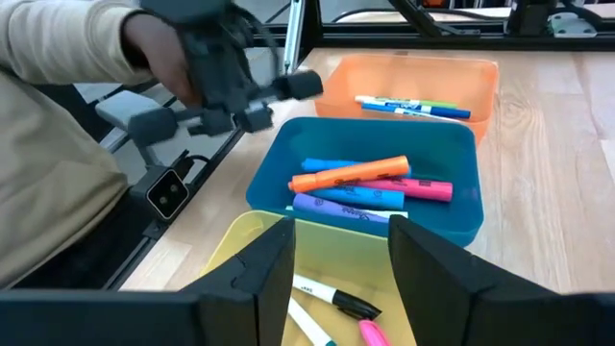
Q1. gripper close to the blue tray near (x=370, y=183): should it move right or left to back off?
A1. Left.

Q2. To land on the blue tray near (x=370, y=183), should the yellow tray near (x=316, y=240) move up or down on screen?
A2. Up.

